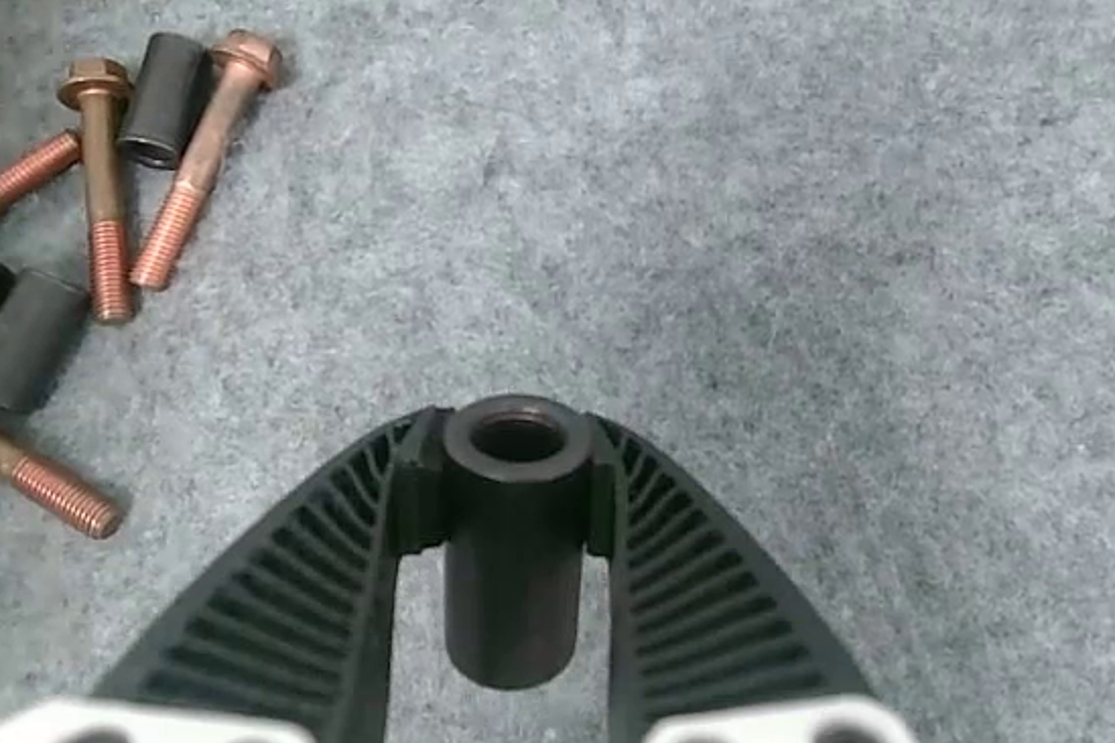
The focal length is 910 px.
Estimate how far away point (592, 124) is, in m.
0.254
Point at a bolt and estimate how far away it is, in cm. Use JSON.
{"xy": [248, 59], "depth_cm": 25.2}
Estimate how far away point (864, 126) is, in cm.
24.7
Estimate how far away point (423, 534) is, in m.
0.120
